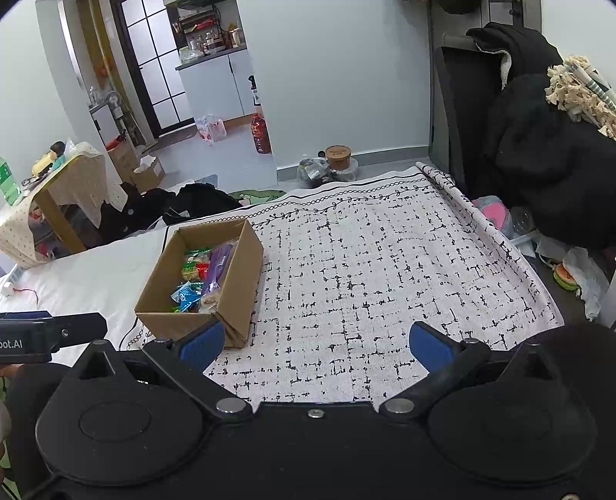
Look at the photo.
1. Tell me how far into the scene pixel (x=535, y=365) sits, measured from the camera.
6.4cm.
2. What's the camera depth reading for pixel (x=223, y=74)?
205.7cm.
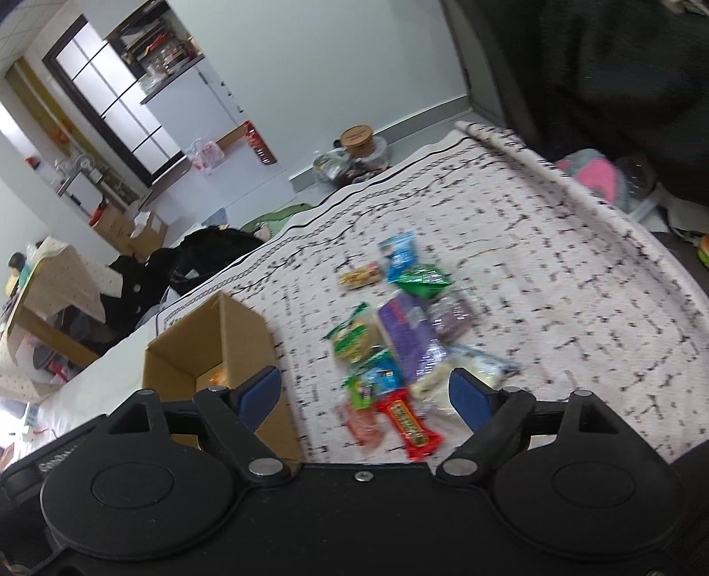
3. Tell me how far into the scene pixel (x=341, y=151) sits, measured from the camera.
123.4cm.
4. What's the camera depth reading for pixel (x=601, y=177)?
27.5cm.
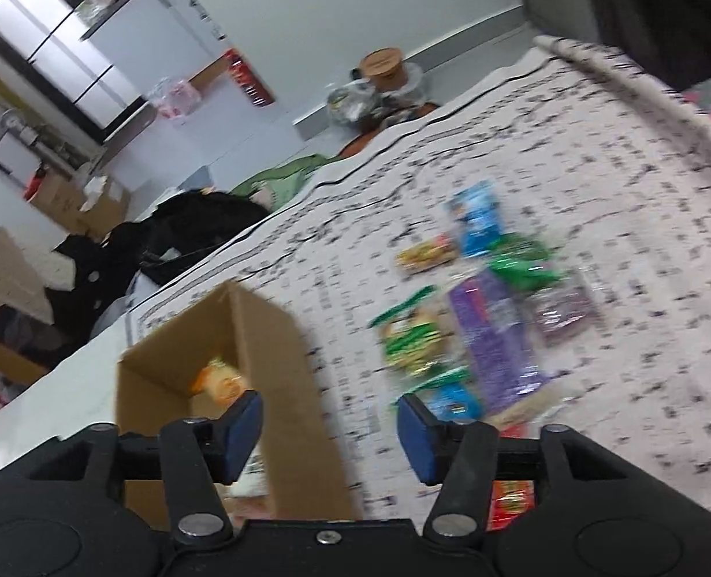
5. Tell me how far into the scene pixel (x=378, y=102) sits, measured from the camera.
117.6cm.
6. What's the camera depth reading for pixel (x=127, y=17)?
174.0cm.
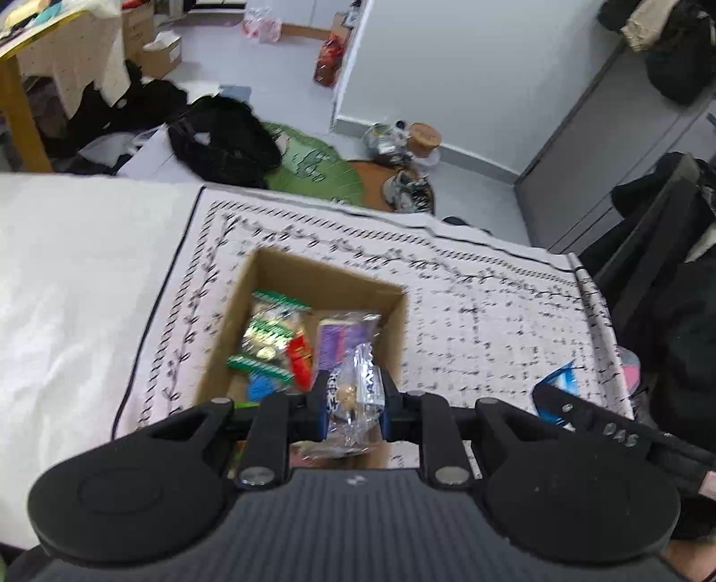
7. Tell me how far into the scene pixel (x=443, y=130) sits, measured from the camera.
124.4cm.
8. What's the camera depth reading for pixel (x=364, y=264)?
42.8cm.
